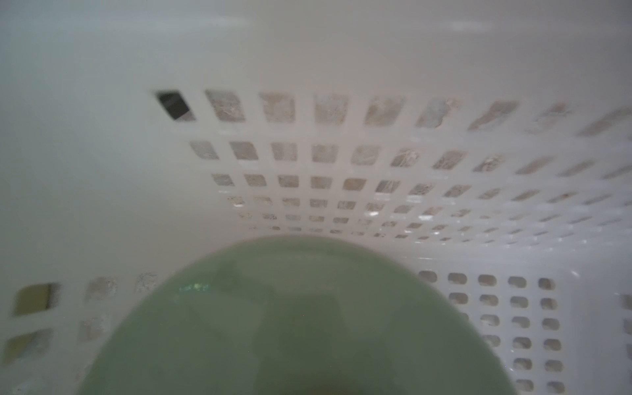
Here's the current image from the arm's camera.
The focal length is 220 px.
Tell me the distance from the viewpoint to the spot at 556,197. 0.059 m.
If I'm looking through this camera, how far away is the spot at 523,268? 0.093 m.
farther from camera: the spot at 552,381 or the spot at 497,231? The spot at 552,381.
